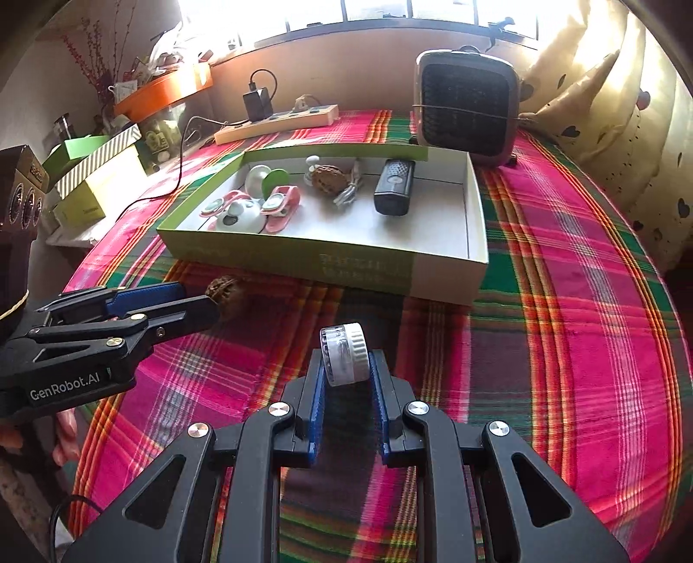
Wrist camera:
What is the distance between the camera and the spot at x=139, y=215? 0.298 m
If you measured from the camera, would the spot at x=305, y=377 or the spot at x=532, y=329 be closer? the spot at x=305, y=377
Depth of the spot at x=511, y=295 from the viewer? 0.143 m
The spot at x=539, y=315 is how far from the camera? 0.130 m
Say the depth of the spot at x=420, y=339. 0.134 m
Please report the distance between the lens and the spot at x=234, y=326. 0.154 m
